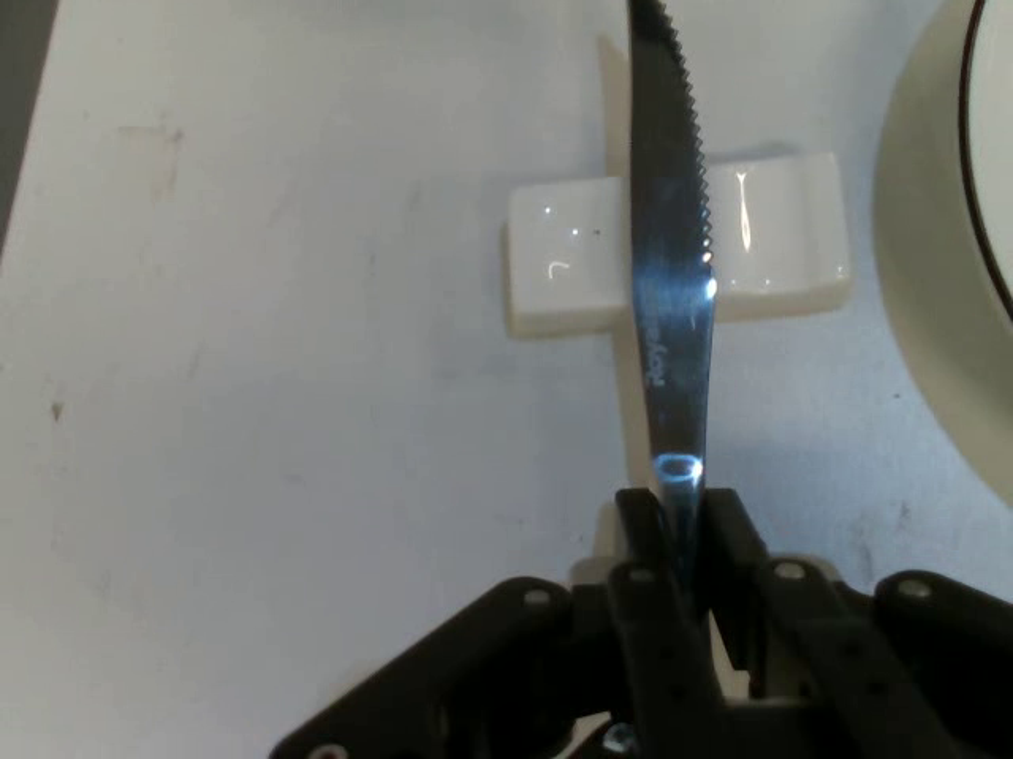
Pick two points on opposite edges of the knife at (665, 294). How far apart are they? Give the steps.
True size ≈ 1.5 cm
Edges: (632, 295), (715, 293)
Size in pixels = √((715 - 632)² + (295 - 293)²) = 83 px
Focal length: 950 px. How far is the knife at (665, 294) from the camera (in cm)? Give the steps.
Distance from the camera = focal length × true size / size in pixels = 950 × 1.5 / 83 = 17.2 cm
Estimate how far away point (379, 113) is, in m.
0.251
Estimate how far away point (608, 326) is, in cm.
22.3
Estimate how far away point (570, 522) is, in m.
0.221
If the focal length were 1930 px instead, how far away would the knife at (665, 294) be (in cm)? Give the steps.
Distance from the camera = focal length × true size / size in pixels = 1930 × 1.5 / 83 = 34.9 cm
